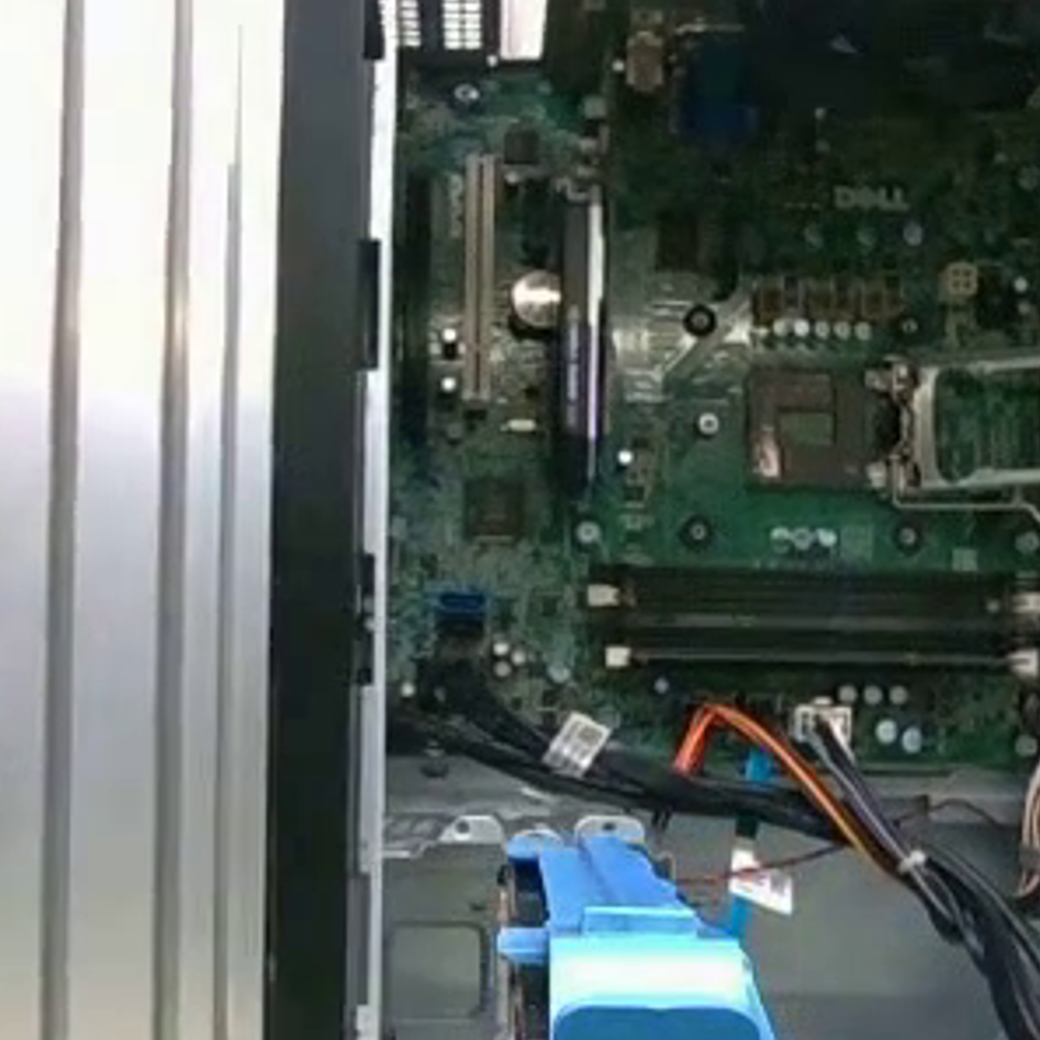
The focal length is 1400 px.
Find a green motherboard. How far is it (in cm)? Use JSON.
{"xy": [740, 407], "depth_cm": 49.0}
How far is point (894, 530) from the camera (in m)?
0.489
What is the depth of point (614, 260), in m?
0.490
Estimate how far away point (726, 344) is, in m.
0.490
